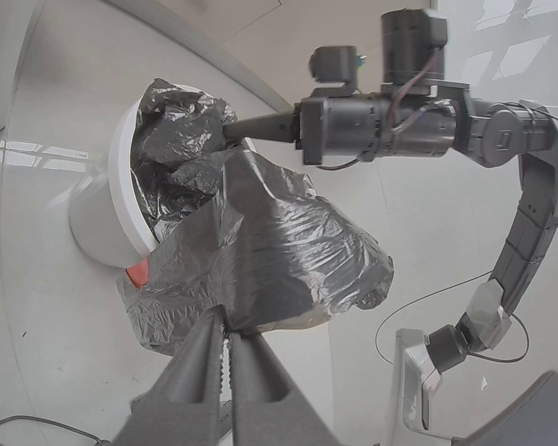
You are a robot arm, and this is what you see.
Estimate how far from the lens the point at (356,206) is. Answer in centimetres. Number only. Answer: 118.7
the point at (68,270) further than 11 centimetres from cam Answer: yes
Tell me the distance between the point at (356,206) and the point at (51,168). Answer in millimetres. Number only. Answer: 1191
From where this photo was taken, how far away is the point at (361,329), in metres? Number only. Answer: 1.150
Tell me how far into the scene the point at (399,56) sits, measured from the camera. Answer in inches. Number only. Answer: 6.3
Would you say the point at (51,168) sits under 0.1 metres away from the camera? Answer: no
